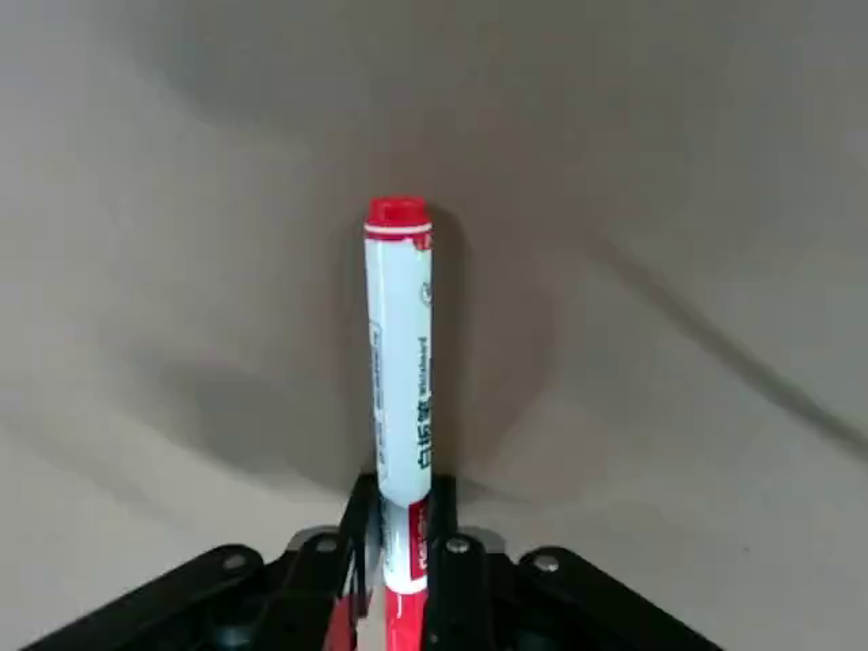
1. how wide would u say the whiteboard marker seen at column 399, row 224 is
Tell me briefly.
About 1.3 centimeters across.
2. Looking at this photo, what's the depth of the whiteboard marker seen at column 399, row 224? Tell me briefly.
Close to 10.6 centimeters.
